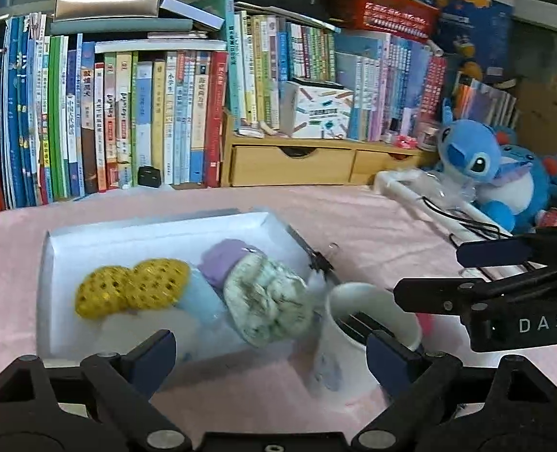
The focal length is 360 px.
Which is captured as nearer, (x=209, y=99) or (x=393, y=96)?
(x=209, y=99)

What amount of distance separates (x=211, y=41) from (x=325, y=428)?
511 mm

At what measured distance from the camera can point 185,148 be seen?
57.3 centimetres

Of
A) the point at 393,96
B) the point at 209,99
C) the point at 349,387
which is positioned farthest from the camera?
the point at 393,96

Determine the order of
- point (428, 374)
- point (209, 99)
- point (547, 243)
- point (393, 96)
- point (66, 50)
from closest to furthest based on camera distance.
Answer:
1. point (428, 374)
2. point (547, 243)
3. point (66, 50)
4. point (209, 99)
5. point (393, 96)

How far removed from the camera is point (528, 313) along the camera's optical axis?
98 millimetres

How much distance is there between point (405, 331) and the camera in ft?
0.82

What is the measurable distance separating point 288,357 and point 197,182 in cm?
38.8

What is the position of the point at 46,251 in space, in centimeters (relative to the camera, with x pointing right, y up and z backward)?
(-24.7, -2.4, -32.7)

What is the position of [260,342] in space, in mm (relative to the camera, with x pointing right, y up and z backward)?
(-15, -100, -300)

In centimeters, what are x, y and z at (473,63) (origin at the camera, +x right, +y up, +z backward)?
(42.7, 36.3, -65.5)

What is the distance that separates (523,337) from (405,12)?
2.321 ft

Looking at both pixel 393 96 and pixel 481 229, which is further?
pixel 393 96

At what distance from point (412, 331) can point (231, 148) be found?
0.41m

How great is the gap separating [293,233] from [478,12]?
2.098 feet

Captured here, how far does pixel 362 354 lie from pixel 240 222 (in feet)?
0.94

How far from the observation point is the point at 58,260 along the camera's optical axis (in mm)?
354

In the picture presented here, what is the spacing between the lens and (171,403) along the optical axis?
24.2cm

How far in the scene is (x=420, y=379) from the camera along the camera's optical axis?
3.13 inches

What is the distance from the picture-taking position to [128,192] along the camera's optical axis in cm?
54.6

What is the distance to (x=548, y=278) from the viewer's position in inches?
4.26

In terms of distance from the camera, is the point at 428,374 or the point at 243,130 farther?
the point at 243,130

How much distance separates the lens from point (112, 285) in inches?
11.15
